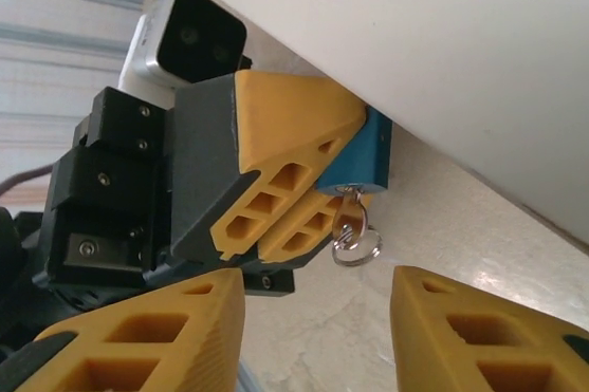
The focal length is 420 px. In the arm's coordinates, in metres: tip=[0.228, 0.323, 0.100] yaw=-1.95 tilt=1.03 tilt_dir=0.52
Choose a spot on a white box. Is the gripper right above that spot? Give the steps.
White box: at (457, 13)
Going straight down, the gripper lands at: (518, 247)
Offset right in the picture: about 0.037 m, after correcting for the viewing angle (in raw pixels, the point is left of the landing spot)
Offset up in the picture: about 0.053 m
Picture right, in the arm's axes = (cos(yaw), sin(yaw)) = (cos(-1.95), sin(-1.95)) = (-0.370, -0.929)
Picture up, in the arm's axes = (-sin(yaw), cos(yaw)) = (0.929, -0.370)
Move = offset right * picture right + offset up * picture up = 0.037 * (-0.370, -0.929) + 0.053 * (0.929, -0.370) = (0.036, -0.054) m
New position = tip + move = (0.228, 0.323) + (0.036, -0.054) = (0.264, 0.269) m
Length of the move = sqrt(0.036^2 + (-0.054)^2) = 0.065 m
Lined up (within 0.02 m)? 0.065 >= 0.02, so no
